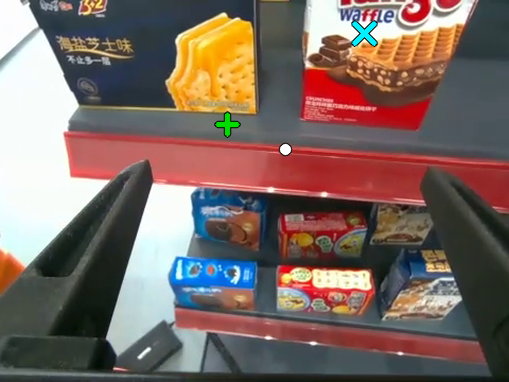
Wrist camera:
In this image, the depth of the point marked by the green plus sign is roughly 291 millimetres.
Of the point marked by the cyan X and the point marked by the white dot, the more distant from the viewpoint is the point marked by the white dot.
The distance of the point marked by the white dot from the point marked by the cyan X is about 98 millimetres.
